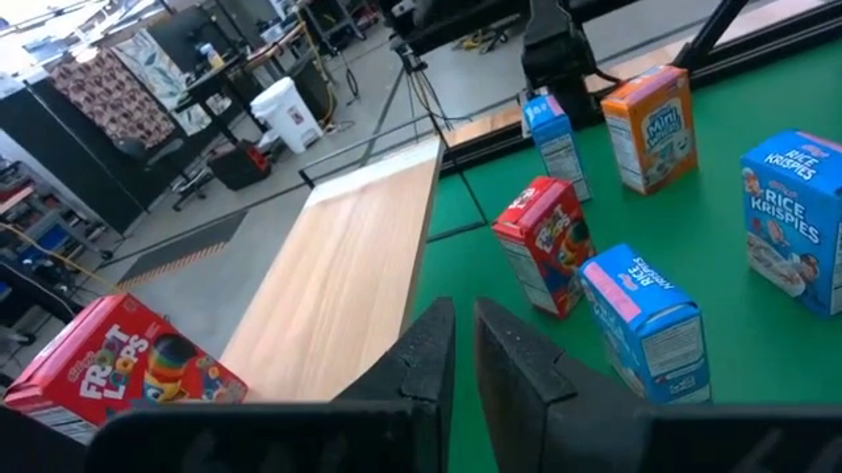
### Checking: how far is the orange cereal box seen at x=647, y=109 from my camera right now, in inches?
The depth is 17.1 in.

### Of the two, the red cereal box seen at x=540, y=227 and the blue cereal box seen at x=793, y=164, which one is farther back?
The red cereal box is more distant.

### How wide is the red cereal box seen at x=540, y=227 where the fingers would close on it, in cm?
Roughly 7.9 cm.

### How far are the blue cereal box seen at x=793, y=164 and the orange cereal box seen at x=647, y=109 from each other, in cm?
Roughly 17.8 cm in a straight line.

